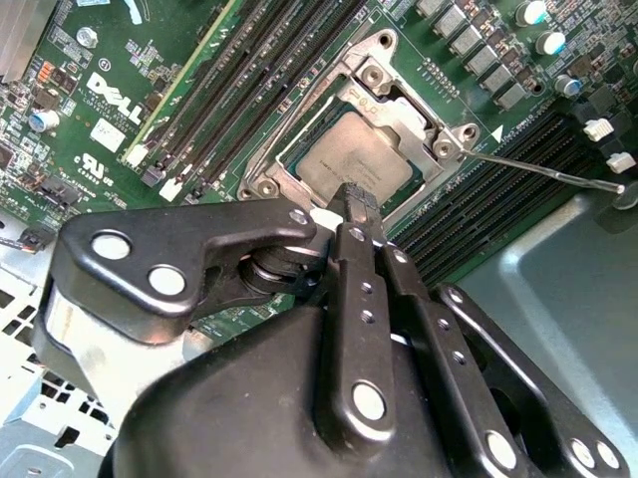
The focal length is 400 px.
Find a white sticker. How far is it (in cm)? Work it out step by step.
Position in the image: (105, 133)
Edge pixels: (95, 127), (120, 144)
Span in the image = sqrt((120 - 95)^2 + (144 - 127)^2) = 30 px
Physical span: about 1.3 cm
Depth = focal length * physical span / span in the image = 400 * 1.3 / 30 = 17.3 cm
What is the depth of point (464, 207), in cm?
19.4
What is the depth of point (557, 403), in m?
0.09
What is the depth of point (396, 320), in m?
0.10
